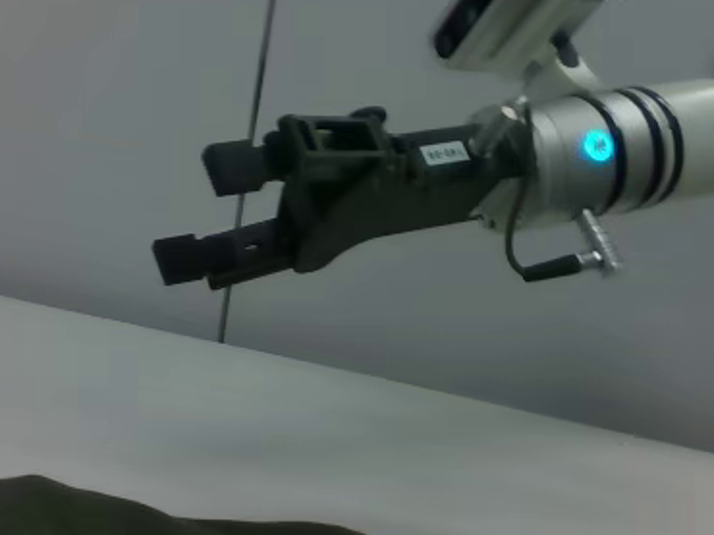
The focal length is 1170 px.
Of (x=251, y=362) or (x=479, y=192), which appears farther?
(x=251, y=362)

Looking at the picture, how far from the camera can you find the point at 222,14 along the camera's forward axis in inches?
33.34

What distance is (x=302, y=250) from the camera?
0.412m

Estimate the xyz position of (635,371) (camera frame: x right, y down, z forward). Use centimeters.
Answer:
(19.1, 7.1, 83.9)

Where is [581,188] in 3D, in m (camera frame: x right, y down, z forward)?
(0.088, -0.031, 0.473)

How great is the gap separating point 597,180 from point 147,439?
0.939 feet

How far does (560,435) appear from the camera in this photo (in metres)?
0.769

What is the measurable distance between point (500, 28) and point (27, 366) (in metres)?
0.371

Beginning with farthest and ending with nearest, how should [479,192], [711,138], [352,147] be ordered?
[711,138] → [479,192] → [352,147]

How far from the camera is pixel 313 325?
0.872m

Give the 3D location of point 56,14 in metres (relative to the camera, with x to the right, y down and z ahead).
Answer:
(-0.225, -0.190, 0.864)

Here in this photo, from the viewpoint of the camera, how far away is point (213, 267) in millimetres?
407

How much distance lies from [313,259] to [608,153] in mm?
137

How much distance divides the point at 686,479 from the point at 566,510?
0.121m

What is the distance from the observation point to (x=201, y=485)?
22.84 inches

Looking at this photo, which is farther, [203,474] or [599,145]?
[203,474]

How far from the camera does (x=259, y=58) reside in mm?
849

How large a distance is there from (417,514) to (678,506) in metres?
0.168

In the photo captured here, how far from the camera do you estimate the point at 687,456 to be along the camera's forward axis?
0.774m

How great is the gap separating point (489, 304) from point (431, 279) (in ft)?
0.145

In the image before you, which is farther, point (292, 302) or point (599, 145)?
point (292, 302)

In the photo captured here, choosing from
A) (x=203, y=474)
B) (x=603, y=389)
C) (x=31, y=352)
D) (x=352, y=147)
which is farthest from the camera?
(x=603, y=389)

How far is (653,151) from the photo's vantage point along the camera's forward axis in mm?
499
